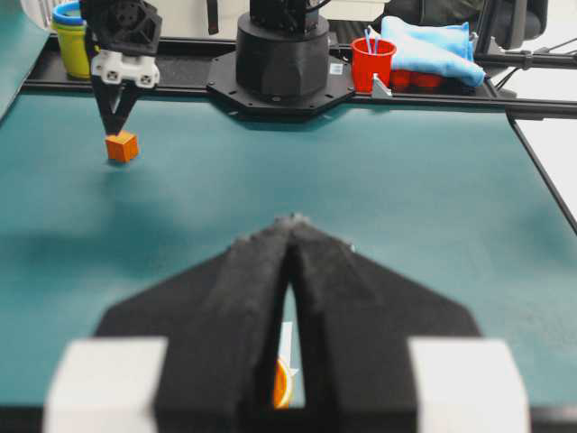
What's the range from the camera to the red cup? Report lengths in centimetres. Digits only.

79.8

Need depth of point (61, 110) from the camera. Report lengths in centimetres. Digits only.

74.3

How far away does the block sit from the point where this was shot? Report lengths in centimetres. Digits only.

64.5

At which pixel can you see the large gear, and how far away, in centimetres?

not in view

